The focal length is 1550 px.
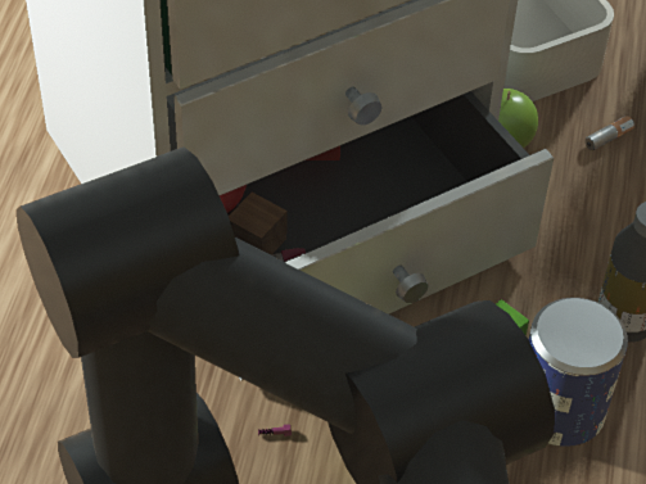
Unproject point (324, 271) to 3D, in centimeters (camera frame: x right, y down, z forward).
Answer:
(0.1, 2.4, 123.6)

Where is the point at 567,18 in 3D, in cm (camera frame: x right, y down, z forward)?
(24.7, -22.7, 158.5)

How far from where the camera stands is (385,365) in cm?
86.2

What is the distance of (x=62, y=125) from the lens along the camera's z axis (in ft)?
4.659

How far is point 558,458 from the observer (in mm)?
1265

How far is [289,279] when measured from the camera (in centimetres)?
87.3

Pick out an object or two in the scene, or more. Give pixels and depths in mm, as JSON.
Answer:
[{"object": "battery", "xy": [609, 132], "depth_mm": 1482}, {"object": "can", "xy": [578, 363], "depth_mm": 1191}, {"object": "block", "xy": [260, 224], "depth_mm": 1345}, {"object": "bottle", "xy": [640, 270], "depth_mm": 1268}]

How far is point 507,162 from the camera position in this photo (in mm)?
1351

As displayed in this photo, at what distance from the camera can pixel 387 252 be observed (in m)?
1.265

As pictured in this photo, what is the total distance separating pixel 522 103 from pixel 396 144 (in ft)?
0.401

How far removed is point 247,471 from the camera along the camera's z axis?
49.13 inches

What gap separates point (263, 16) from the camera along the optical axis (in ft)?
3.677
